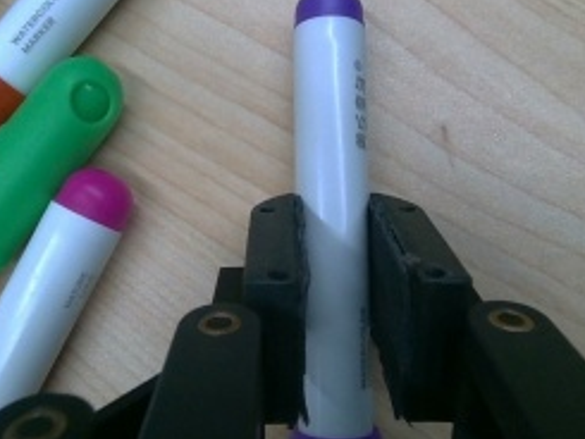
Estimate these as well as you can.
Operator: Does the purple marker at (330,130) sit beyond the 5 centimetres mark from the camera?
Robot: yes
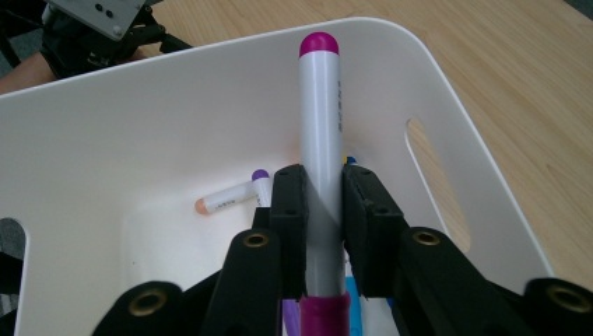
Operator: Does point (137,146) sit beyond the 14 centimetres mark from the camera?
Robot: yes
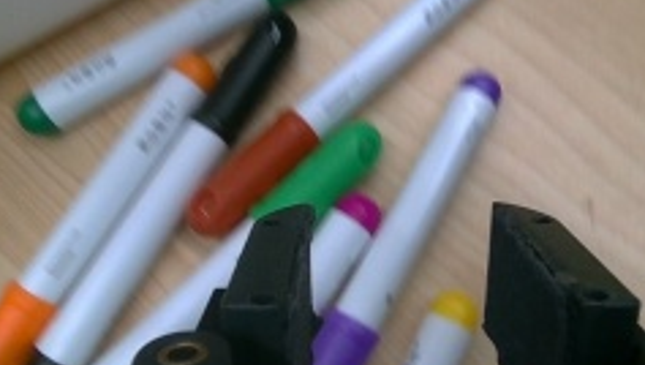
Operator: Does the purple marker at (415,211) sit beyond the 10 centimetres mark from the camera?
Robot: yes
